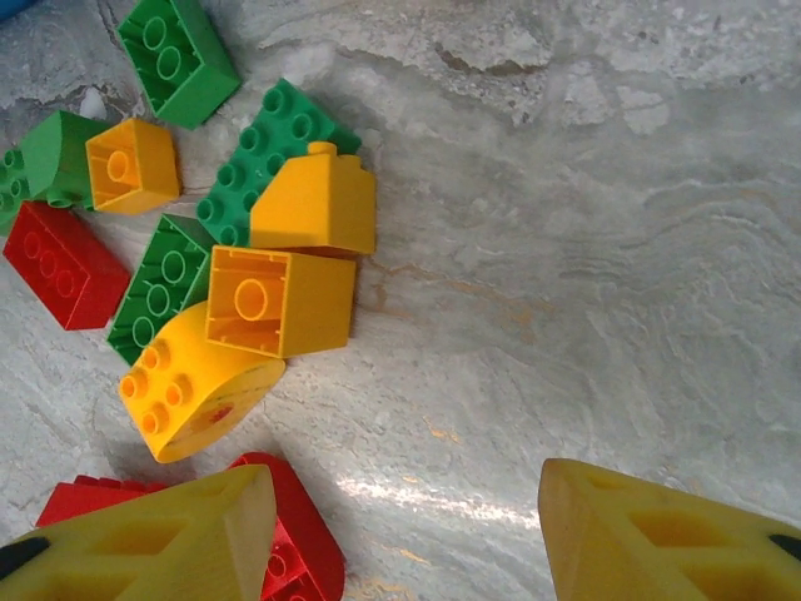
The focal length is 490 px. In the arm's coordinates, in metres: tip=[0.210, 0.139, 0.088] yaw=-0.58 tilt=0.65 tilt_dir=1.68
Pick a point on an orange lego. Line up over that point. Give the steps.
Orange lego: pixel (279, 303)
Going straight down, the gripper lands at: (505, 416)
Gap right in the picture: about -0.059 m
Gap up in the picture: about 0.038 m
Picture right, in the arm's axes = (cos(yaw), sin(yaw)) = (cos(-0.58), sin(-0.58)) = (0.836, -0.548)
Picture up, in the arm's axes = (-sin(yaw), cos(yaw)) = (0.548, 0.836)
Move = gap right * picture right + gap up * picture up = -0.059 * (0.836, -0.548) + 0.038 * (0.548, 0.836) = (-0.028, 0.064) m
Target = tip + move = (0.210, 0.139) + (-0.028, 0.064) = (0.182, 0.203) m
Distance to move = sqrt((-0.028)^2 + 0.064^2) = 0.070 m
Lined up before moving (within 0.02 m)? 0.070 >= 0.02, so no
